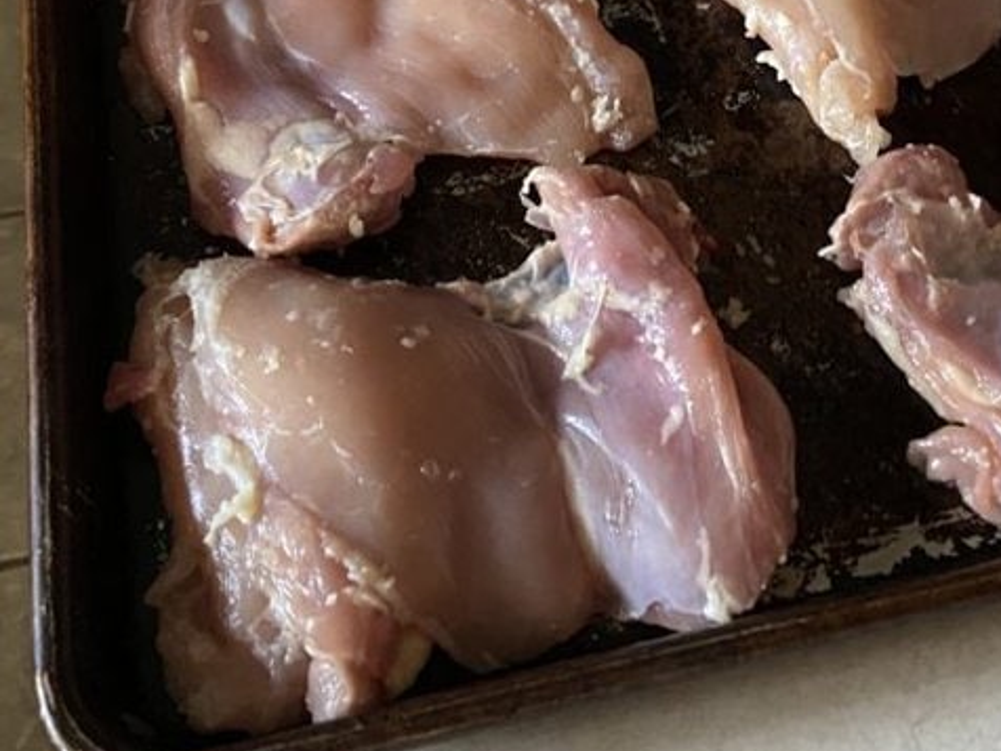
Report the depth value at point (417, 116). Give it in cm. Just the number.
70.9
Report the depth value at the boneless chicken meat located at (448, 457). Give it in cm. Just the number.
62.6
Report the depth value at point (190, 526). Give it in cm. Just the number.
62.1
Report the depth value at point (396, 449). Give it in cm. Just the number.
62.1
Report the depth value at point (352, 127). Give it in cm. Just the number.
70.5
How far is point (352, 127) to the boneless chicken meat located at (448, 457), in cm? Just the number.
11.3
